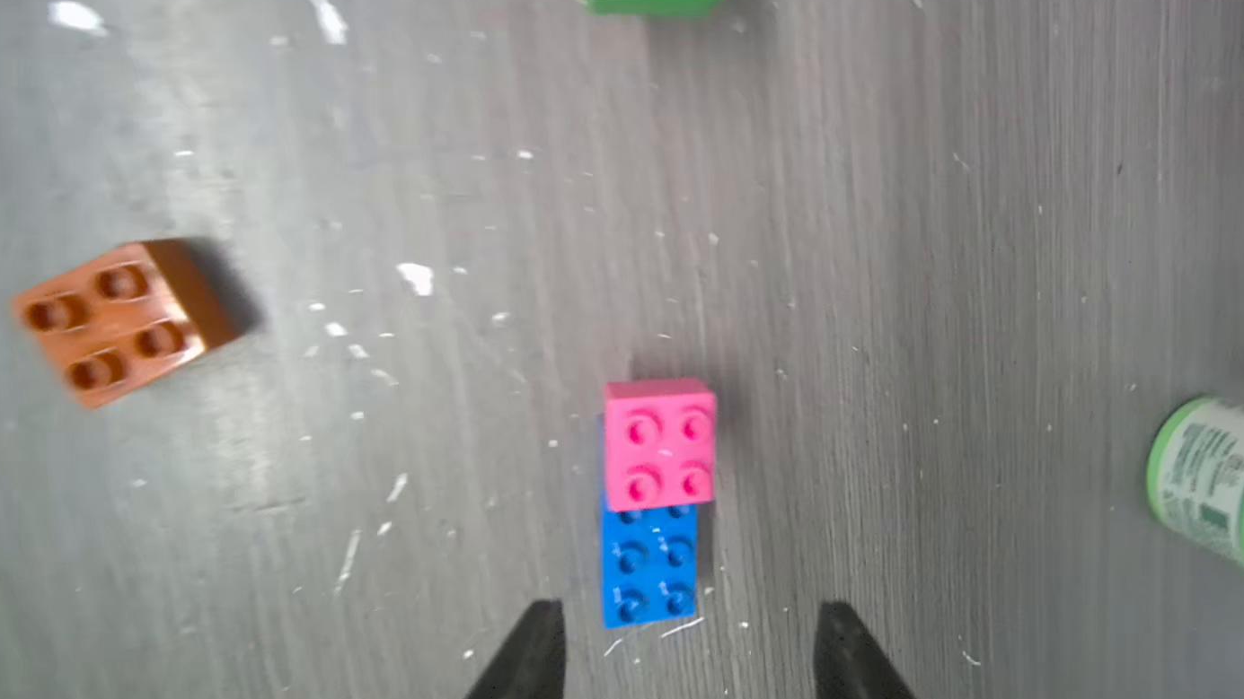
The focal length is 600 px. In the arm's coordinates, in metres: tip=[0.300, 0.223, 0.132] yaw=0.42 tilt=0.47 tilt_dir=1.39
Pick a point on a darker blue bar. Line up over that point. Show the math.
Darker blue bar: at (648, 562)
Going straight down, the gripper lands at: (638, 448)
Offset right in the image ~ 0.004 m
Offset up in the image ~ -0.039 m
Image right, in the arm's axes = (cos(yaw), sin(yaw)) = (cos(0.42), sin(0.42)) = (0.913, 0.408)
Image up, in the arm's axes = (-sin(yaw), cos(yaw)) = (-0.408, 0.913)
Move = offset right * image right + offset up * image up = 0.004 * (0.913, 0.408) + (-0.039) * (-0.408, 0.913) = (0.020, -0.034) m
Goal = tip + move = (0.300, 0.223) + (0.020, -0.034) = (0.320, 0.189) m
Length of the move = sqrt(0.020**2 + (-0.034)**2) = 0.039 m
Lined up before the move (within 0.02 m)? 0.039 >= 0.02, so no
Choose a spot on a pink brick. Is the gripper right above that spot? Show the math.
Pink brick: at (661, 445)
Going straight down, the gripper lands at: (638, 448)
Offset right in the image ~ 0.007 m
Offset up in the image ~ 0.000 m
Image right, in the arm's axes = (cos(yaw), sin(yaw)) = (cos(0.42), sin(0.42)) = (0.913, 0.408)
Image up, in the arm's axes = (-sin(yaw), cos(yaw)) = (-0.408, 0.913)
Move = offset right * image right + offset up * image up = 0.007 * (0.913, 0.408) + 0.000 * (-0.408, 0.913) = (0.006, 0.003) m
Goal = tip + move = (0.300, 0.223) + (0.006, 0.003) = (0.306, 0.226) m
Length of the move = sqrt(0.006**2 + 0.003**2) = 0.007 m
Lined up (within 0.02 m)? 0.007 < 0.02, so yes
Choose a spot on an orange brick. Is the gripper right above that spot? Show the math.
Orange brick: at (121, 320)
Going straight down, the gripper lands at: (638, 448)
Offset right in the image ~ -0.131 m
Offset up in the image ~ 0.036 m
Image right, in the arm's axes = (cos(yaw), sin(yaw)) = (cos(0.42), sin(0.42)) = (0.913, 0.408)
Image up, in the arm's axes = (-sin(yaw), cos(yaw)) = (-0.408, 0.913)
Move = offset right * image right + offset up * image up = -0.131 * (0.913, 0.408) + 0.036 * (-0.408, 0.913) = (-0.134, -0.021) m
Goal = tip + move = (0.300, 0.223) + (-0.134, -0.021) = (0.166, 0.202) m
Length of the move = sqrt((-0.134)**2 + (-0.021)**2) = 0.136 m
Lined up (within 0.02 m)? 0.136 >= 0.02, so no
